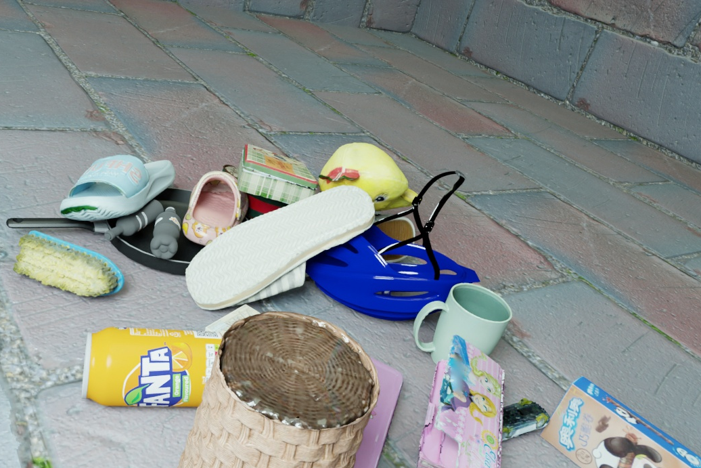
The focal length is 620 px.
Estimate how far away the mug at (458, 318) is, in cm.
81.9
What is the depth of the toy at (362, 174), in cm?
94.0
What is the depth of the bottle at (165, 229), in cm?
86.6
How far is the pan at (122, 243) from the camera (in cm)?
91.6
